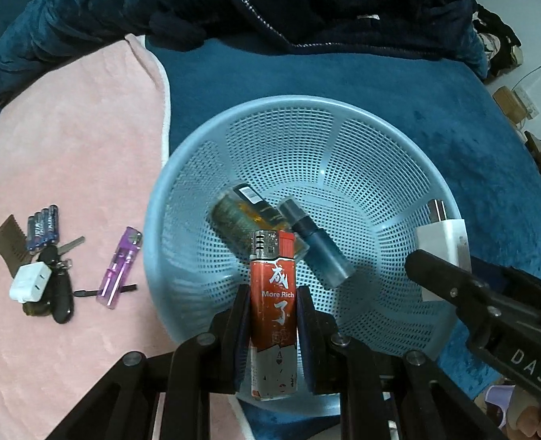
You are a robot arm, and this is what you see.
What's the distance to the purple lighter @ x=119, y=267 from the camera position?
around 7 inches
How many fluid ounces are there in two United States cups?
Two United States cups are equal to 16 fluid ounces.
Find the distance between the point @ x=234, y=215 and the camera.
around 7 inches
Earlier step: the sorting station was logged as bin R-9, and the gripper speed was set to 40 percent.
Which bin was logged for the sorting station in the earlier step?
Bin R-9
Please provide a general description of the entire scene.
A black robotic gripper is positioned over a pale blue perforated basket containing several small cylindrical items, with a red and white lighter visible between its fingers. The basket rests on a dark blue fabric surface beside a pink cloth, on which a purple lighter and several other small objects lie. Further dark fabric is bunched along the top of the view.
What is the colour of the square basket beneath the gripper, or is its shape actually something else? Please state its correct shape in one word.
Round
